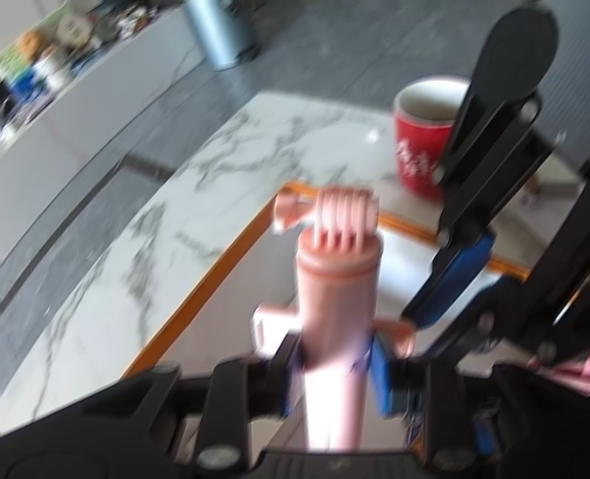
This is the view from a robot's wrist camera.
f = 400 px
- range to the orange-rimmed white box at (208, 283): 26 centimeters
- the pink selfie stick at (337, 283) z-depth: 12 centimeters
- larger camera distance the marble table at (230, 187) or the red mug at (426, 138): the marble table
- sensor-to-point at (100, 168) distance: 141 centimeters
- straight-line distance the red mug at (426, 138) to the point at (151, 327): 31 centimeters
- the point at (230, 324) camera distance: 29 centimeters
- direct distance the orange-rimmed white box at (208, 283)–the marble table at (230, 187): 23 centimeters
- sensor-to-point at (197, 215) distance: 46 centimeters
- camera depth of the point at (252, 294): 30 centimeters
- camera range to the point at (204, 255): 41 centimeters
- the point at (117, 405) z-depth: 8 centimeters
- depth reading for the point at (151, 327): 38 centimeters
